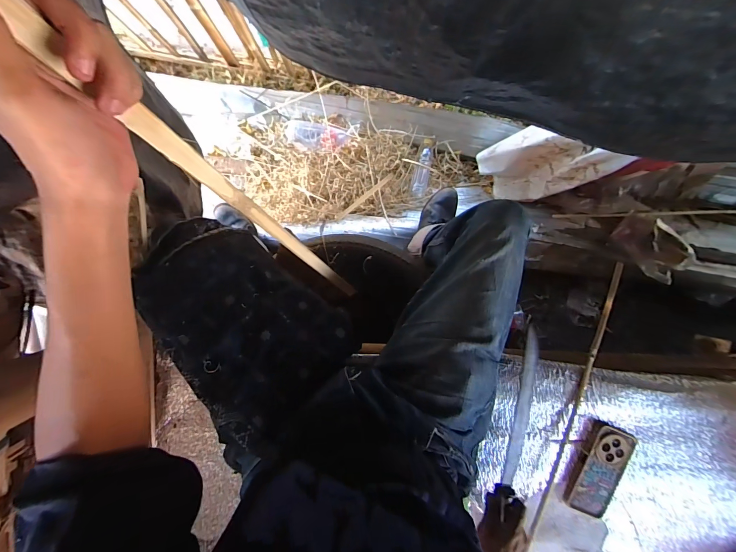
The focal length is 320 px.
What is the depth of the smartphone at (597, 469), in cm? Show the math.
Opposite edges: (617, 428), (581, 512)
Real span across the line of sight ≈ 17.5 cm
Span in pixels = √((617 - 581)² + (512 - 428)²) = 91 px
Distance from the camera = focal length × real span / span in pixels = 320 × 17.5 / 91 = 61.5 cm
